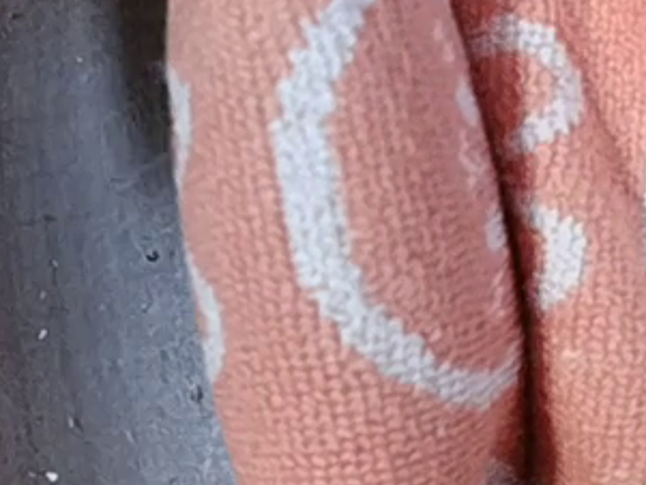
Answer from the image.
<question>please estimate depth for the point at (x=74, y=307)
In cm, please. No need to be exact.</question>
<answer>About 13 cm.</answer>
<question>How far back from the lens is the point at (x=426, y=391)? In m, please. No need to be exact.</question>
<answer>About 0.07 m.</answer>
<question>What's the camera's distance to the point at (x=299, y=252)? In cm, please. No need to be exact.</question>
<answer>About 7 cm.</answer>
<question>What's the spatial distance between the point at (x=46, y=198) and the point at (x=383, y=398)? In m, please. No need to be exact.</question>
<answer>About 0.09 m.</answer>
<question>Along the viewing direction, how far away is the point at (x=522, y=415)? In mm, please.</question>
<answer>About 80 mm.</answer>
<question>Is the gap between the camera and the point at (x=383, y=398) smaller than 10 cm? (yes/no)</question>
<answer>Yes.</answer>
